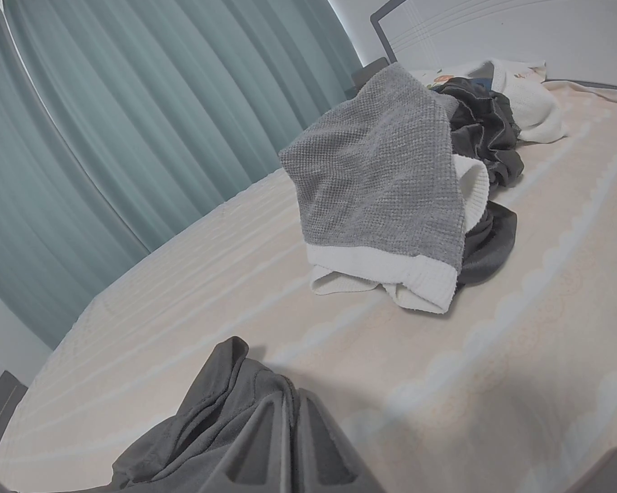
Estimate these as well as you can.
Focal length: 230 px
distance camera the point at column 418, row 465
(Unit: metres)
Approx. 0.075 metres.
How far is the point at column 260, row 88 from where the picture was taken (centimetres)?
Approx. 116.7 centimetres.
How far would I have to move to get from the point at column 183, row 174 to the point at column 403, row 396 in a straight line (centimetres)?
Approx. 140.6 centimetres.
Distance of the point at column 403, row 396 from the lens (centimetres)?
Approx. 10.7 centimetres.
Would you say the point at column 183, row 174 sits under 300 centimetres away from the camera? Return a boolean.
True
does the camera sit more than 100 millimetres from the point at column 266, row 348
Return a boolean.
True
